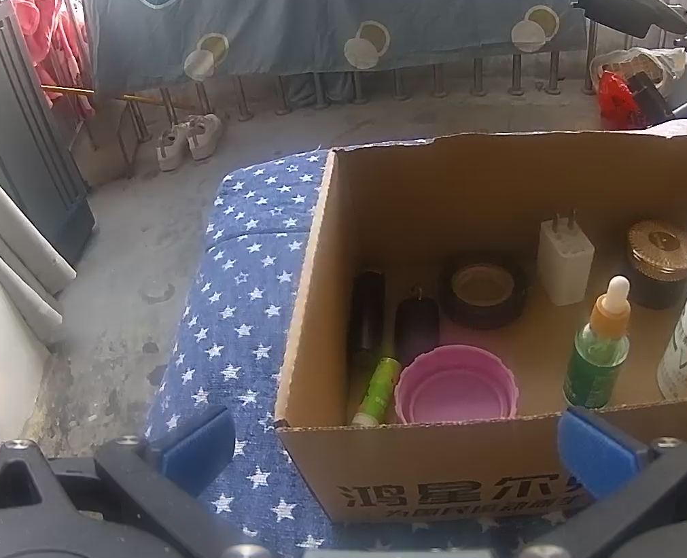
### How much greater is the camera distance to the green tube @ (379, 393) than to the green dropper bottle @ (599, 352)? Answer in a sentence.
In this image, the green tube @ (379, 393) is behind the green dropper bottle @ (599, 352) by roughly 2.5 inches.

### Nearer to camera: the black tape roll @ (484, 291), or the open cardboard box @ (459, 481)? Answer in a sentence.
Of the black tape roll @ (484, 291) and the open cardboard box @ (459, 481), the lower depth value goes to the open cardboard box.

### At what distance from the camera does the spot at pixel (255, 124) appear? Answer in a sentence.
The scene depth at the spot at pixel (255, 124) is 76.9 inches.

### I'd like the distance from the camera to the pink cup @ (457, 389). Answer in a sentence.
Judging by eye, the pink cup @ (457, 389) is 13.1 inches from the camera.

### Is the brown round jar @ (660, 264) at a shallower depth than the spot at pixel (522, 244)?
yes

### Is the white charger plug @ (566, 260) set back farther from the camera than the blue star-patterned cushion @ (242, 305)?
no

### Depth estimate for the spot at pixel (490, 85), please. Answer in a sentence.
The spot at pixel (490, 85) has a depth from the camera of 73.9 inches.

